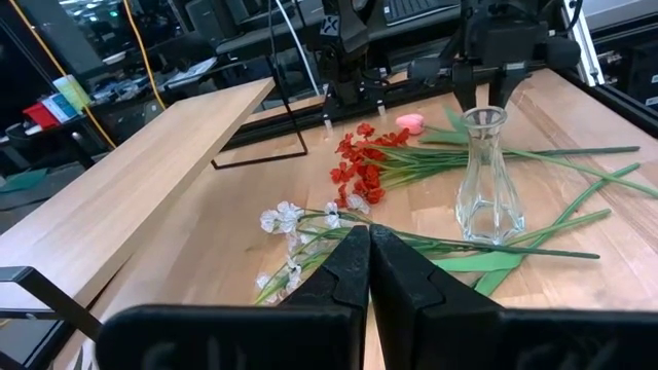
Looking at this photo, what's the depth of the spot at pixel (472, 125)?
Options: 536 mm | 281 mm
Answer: 281 mm
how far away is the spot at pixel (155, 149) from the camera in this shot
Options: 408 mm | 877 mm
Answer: 408 mm
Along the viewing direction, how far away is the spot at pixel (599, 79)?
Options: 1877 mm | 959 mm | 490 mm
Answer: 490 mm
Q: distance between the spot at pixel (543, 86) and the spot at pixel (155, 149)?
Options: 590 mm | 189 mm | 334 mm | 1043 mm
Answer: 590 mm
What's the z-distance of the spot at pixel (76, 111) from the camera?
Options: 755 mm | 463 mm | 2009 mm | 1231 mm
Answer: 2009 mm
